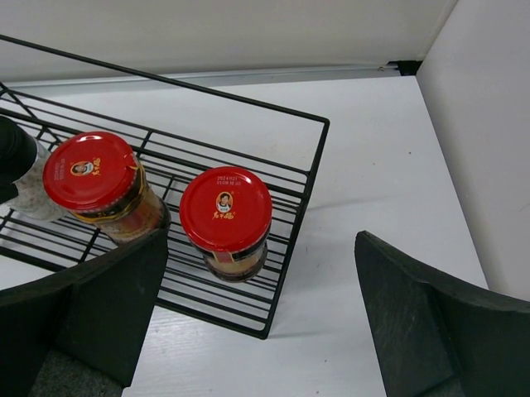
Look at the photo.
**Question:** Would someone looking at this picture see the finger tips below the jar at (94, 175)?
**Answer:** yep

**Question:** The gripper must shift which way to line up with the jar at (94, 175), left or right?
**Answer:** left

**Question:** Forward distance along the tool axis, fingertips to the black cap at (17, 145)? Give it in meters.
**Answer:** 0.132 m

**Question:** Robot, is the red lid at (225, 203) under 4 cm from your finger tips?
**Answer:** nope

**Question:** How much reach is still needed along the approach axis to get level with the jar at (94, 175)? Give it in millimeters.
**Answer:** 80 mm

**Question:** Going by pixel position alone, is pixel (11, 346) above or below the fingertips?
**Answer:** below

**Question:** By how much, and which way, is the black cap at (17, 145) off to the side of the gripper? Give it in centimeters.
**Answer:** left: 21.7 cm

